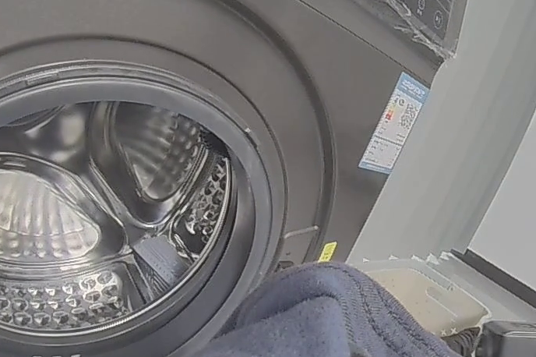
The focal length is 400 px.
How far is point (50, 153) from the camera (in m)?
0.499
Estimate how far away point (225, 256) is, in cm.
41.5
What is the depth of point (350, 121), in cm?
39.7
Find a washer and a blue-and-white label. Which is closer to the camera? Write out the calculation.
Washer: pixel (107, 41), depth ≈ 23.8 cm
Blue-and-white label: pixel (409, 95), depth ≈ 44.3 cm
Compare the depths: 23.8 < 44.3
Closer: washer
